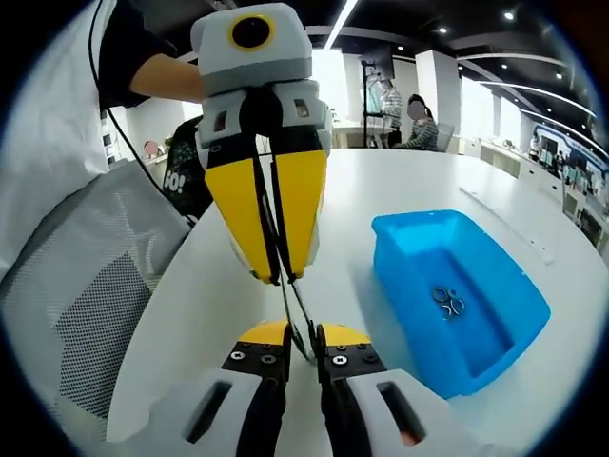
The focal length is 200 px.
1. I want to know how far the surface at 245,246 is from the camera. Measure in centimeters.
Depth: 6.1 cm.
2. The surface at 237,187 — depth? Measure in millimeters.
Looks like 69 mm.
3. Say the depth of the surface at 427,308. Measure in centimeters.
Its depth is about 10.1 cm.
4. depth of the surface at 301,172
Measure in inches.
The surface at 301,172 sits about 2.8 in away.
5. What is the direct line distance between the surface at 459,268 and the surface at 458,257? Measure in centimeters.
The distance is about 1.5 cm.
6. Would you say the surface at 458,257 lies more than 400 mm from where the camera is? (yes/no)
no
